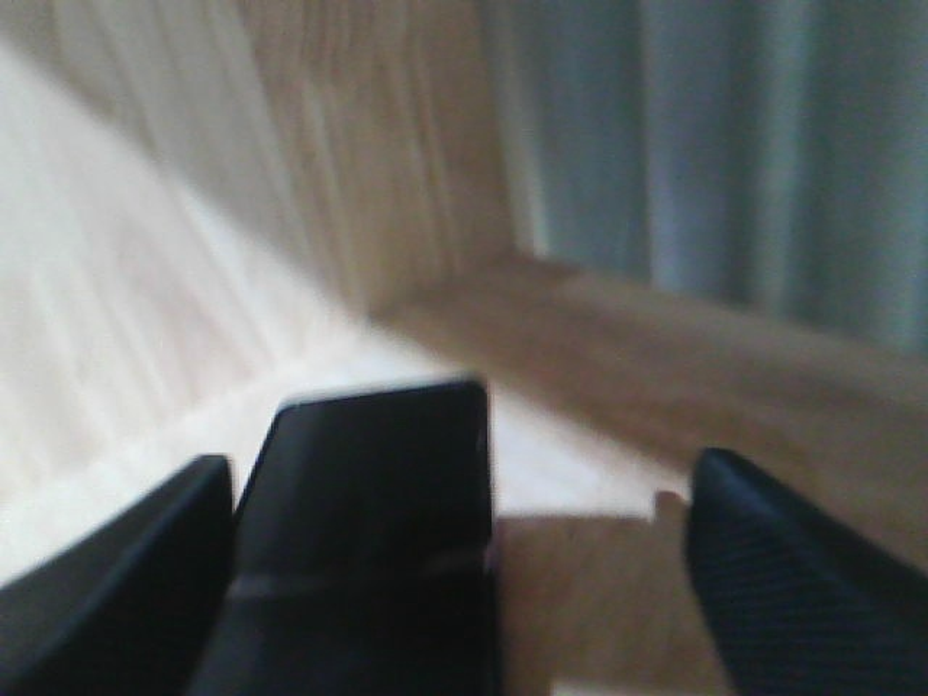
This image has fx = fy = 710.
gripper tip distance to the pale board at (118, 332) - 165 mm
gripper lateral delta to the phone at (361, 537) - left by 27 mm
fingertips to the phone at (361, 537) along approach axis - 57 mm
